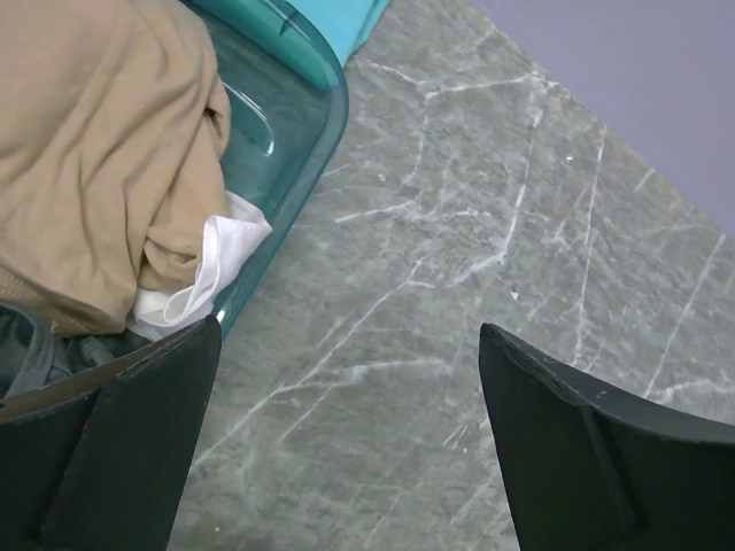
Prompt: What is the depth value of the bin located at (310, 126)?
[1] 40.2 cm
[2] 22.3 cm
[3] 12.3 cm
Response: 1

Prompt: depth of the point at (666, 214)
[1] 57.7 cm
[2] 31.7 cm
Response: 1

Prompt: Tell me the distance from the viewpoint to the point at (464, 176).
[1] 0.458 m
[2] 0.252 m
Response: 1

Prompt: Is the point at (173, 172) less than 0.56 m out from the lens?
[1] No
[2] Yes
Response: 2

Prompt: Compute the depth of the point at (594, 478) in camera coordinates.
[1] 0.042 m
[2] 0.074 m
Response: 2

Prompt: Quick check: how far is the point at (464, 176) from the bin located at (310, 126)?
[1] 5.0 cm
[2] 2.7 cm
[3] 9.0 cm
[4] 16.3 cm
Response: 4

